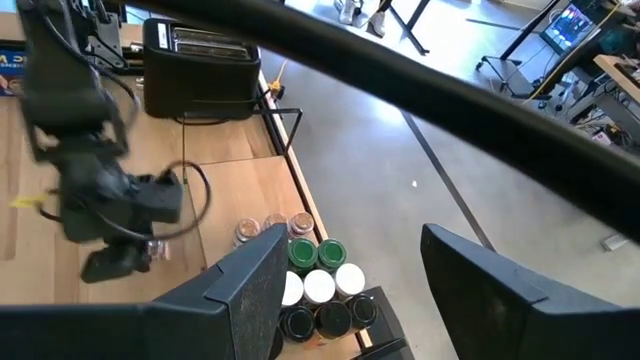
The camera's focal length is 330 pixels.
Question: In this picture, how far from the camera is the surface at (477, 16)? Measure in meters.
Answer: Its depth is about 4.02 meters.

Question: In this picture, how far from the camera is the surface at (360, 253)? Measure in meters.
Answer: Its depth is about 1.61 meters.

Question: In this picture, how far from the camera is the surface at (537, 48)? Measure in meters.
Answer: Its depth is about 3.52 meters.

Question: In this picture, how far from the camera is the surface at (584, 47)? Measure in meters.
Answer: Its depth is about 2.52 meters.

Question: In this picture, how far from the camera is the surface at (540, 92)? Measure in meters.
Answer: Its depth is about 2.96 meters.

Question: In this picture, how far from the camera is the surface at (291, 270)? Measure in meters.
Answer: Its depth is about 0.45 meters.

